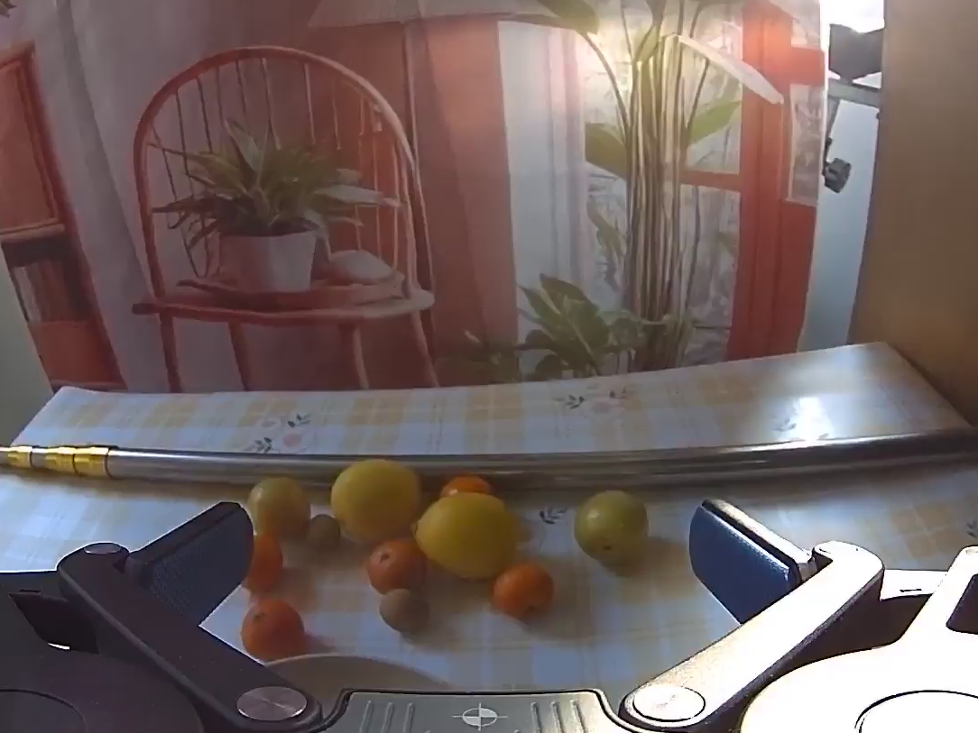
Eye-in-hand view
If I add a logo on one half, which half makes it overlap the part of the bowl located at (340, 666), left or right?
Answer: left
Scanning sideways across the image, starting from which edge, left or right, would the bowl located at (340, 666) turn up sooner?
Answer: left
